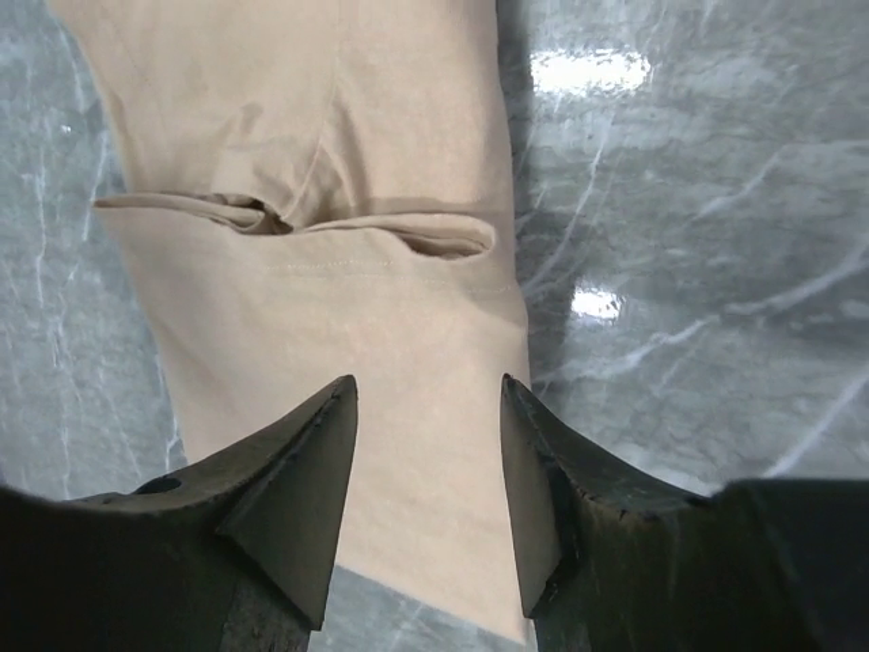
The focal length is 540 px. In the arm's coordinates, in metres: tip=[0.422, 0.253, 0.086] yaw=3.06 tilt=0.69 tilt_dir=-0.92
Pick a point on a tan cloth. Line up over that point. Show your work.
Tan cloth: pixel (345, 121)
Going straight down, the gripper lands at: (499, 330)
Error right in the image ≈ -0.063 m
Error up in the image ≈ 0.069 m
Image right, in the arm's axes = (cos(yaw), sin(yaw)) = (cos(3.06), sin(3.06)) = (-0.997, 0.082)
Image up, in the arm's axes = (-sin(yaw), cos(yaw)) = (-0.082, -0.997)
Move = error right · image right + error up · image up = -0.063 · (-0.997, 0.082) + 0.069 · (-0.082, -0.997) = (0.057, -0.074) m
Target = tip + move = (0.422, 0.253) + (0.057, -0.074) = (0.479, 0.179) m
Distance to move = √(0.057² + (-0.074)²) = 0.093 m
Lined up already (within 0.02 m)? 0.093 ≥ 0.02, so no
